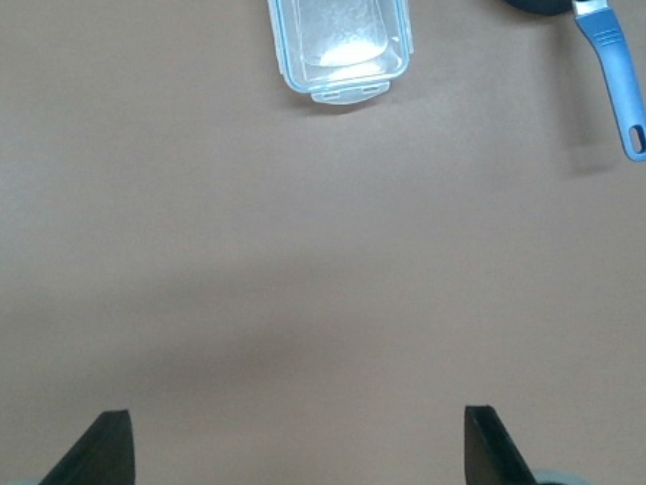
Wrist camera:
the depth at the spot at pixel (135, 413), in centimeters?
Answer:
approx. 68.9 cm
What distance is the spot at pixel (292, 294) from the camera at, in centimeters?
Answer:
approx. 66.6 cm
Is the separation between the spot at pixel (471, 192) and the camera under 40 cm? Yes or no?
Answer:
no
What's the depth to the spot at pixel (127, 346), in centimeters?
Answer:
approx. 68.0 cm
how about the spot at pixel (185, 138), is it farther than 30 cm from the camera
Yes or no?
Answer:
yes
